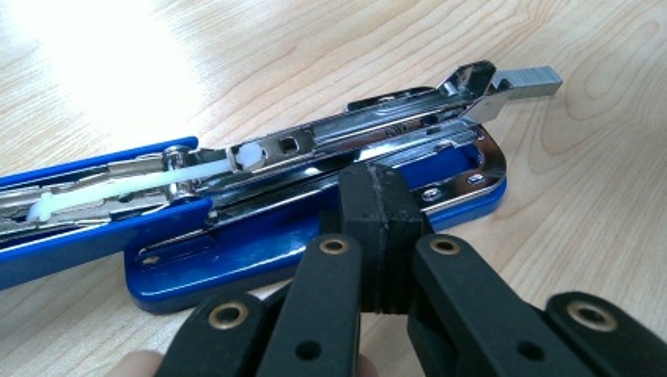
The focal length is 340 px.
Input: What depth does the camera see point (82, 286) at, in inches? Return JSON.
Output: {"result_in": 4.2}
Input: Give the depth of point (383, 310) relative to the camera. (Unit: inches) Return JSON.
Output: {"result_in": 3.0}
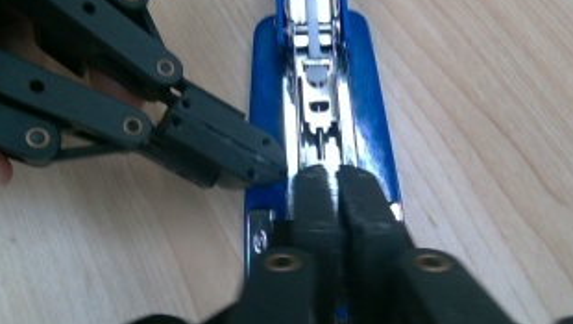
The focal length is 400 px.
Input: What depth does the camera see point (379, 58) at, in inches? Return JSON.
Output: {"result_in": 6.8}
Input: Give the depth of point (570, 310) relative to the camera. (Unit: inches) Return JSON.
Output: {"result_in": 5.3}
